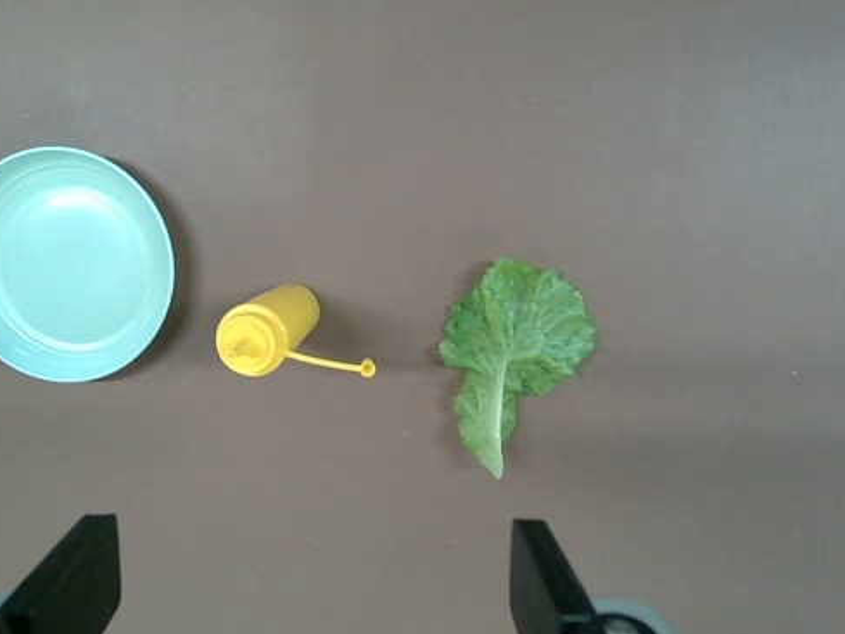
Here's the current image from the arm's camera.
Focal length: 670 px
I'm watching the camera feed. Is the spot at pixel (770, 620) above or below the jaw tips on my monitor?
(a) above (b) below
(b)
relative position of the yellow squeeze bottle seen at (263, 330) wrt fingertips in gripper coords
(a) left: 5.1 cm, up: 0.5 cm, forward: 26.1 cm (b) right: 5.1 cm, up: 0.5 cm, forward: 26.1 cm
(a)
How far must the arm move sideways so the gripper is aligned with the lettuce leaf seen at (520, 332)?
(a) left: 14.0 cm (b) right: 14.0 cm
(b)
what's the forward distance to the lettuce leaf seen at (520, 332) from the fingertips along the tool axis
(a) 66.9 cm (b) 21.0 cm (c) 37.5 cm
(c)
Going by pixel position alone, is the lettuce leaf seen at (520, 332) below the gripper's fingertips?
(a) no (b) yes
(a)
